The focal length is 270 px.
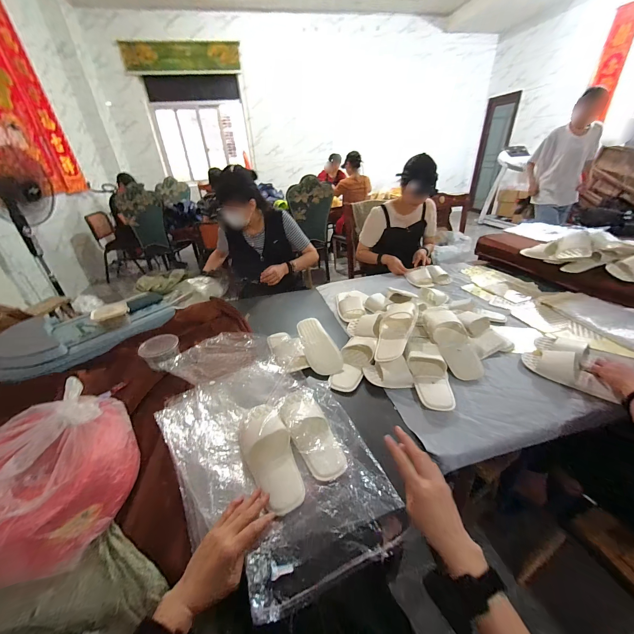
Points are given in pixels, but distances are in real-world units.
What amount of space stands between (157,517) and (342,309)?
80.3 cm

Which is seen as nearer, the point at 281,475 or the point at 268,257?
the point at 281,475

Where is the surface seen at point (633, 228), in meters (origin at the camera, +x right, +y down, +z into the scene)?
(1.435, -0.401, 1.225)

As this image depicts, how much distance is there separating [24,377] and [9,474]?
51.7 centimetres

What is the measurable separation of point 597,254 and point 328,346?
109.5cm

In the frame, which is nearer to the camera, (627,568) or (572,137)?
(627,568)

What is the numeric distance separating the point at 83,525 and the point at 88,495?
0.043 meters

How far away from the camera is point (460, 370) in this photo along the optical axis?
0.775 meters

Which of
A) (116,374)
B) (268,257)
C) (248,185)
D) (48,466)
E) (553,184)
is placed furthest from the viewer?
(553,184)

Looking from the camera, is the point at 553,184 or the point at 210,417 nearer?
the point at 210,417

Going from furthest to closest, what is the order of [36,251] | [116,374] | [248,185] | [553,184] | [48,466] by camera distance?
1. [553,184]
2. [36,251]
3. [248,185]
4. [116,374]
5. [48,466]

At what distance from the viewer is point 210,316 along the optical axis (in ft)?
3.519

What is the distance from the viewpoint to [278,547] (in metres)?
0.444

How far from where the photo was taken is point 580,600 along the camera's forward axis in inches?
28.80

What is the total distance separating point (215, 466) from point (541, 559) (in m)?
0.949

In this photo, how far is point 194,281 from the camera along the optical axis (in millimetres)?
1399

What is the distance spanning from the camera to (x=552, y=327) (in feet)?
2.929

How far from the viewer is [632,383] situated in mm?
601

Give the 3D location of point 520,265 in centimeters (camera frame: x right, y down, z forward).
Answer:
(93.1, -23.6, 123.8)

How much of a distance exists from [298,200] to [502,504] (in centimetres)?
216.7

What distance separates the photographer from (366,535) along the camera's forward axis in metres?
0.450

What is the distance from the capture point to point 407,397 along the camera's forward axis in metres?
0.711

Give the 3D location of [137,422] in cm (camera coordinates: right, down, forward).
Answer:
(-43.8, 25.8, 66.0)
